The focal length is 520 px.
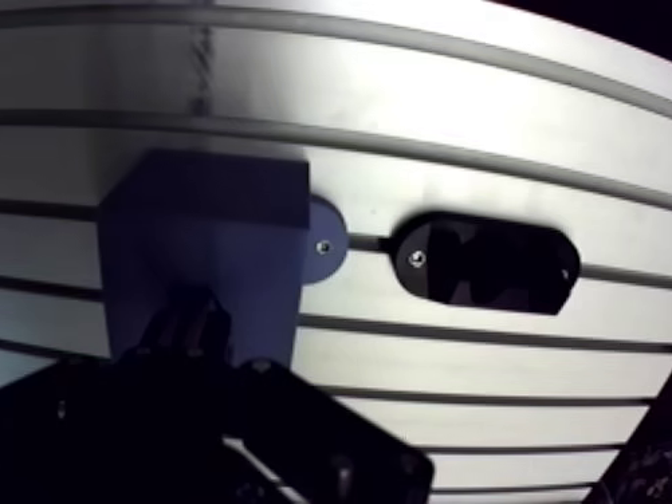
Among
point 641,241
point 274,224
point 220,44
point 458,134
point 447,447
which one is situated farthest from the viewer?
point 447,447

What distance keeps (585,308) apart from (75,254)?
0.947 ft

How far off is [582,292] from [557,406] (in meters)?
0.094

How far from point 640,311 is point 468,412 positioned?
0.129 metres

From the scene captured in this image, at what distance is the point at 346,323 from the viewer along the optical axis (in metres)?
0.280

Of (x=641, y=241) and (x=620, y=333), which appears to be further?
(x=620, y=333)

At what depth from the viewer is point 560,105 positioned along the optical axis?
22.0 cm

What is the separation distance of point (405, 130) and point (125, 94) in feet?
0.415

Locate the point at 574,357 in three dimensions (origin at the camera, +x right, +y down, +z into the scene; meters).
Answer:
(0.152, 0.065, 0.296)

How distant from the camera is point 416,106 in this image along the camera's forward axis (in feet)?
0.721

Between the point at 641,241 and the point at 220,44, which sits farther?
the point at 641,241

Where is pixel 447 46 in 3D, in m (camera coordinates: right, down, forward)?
(0.051, -0.091, 0.213)

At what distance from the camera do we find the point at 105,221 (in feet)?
0.537

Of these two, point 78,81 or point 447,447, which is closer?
point 78,81

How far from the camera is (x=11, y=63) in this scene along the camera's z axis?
195 millimetres

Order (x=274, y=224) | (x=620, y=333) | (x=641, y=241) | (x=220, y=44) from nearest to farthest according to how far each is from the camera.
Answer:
(x=274, y=224) < (x=220, y=44) < (x=641, y=241) < (x=620, y=333)

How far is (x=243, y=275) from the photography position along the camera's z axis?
6.94 inches

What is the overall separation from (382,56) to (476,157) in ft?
0.220

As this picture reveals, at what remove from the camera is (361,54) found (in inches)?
8.18

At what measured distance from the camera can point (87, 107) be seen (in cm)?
21.0

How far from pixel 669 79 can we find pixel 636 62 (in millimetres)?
25

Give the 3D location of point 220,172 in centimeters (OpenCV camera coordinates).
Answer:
(-4.7, -3.3, 20.5)

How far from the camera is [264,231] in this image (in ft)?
0.554
